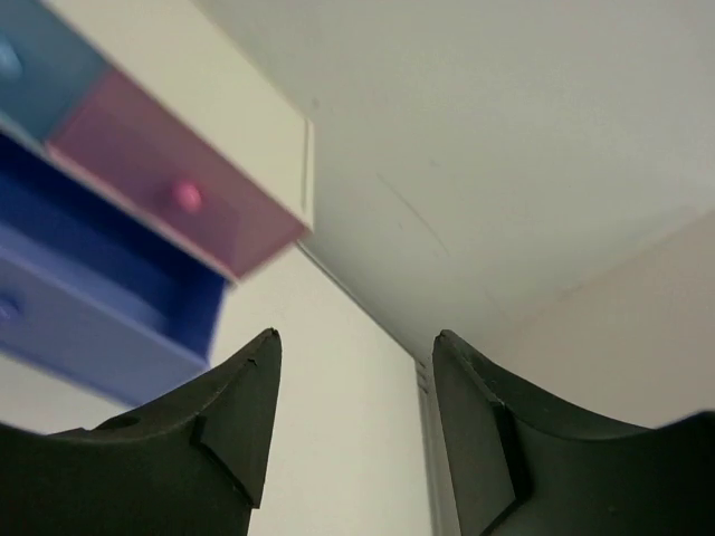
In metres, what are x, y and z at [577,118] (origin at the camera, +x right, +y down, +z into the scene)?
(0.284, -0.208, 0.586)

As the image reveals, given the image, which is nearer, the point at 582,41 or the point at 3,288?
the point at 3,288

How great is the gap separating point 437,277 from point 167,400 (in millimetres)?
683

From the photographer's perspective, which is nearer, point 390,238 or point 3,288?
point 3,288

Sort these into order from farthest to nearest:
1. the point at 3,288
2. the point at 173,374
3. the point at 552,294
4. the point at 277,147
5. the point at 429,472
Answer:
the point at 552,294 → the point at 429,472 → the point at 277,147 → the point at 173,374 → the point at 3,288

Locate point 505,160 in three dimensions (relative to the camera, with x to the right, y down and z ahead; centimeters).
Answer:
(19.9, -16.1, 62.4)

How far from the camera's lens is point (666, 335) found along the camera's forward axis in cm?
59.0

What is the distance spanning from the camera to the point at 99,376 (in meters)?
0.288

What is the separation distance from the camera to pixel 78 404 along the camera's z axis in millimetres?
281

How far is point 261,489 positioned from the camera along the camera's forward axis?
11.7 centimetres

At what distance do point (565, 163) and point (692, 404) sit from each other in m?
0.344

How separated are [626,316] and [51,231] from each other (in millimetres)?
707

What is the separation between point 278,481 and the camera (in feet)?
1.238

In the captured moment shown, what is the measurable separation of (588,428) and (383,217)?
0.628 m

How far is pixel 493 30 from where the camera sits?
0.530 meters

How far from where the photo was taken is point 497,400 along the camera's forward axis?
86 millimetres

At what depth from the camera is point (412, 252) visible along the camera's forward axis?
2.367ft
